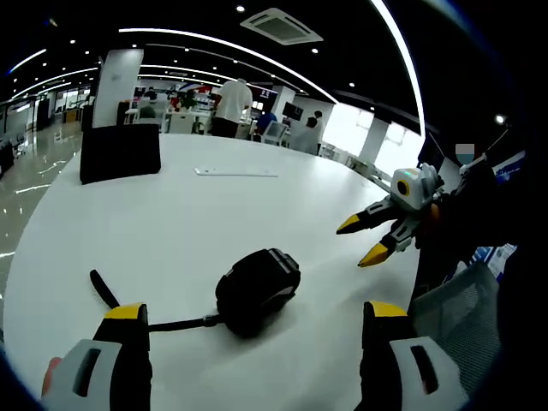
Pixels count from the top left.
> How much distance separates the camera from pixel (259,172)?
59.2 cm
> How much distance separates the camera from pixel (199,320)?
16.4 cm
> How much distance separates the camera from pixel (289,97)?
568.3 cm
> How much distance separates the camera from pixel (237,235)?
30.0 cm
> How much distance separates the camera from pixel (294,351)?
16.2 cm
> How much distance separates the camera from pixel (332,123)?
555.3 cm
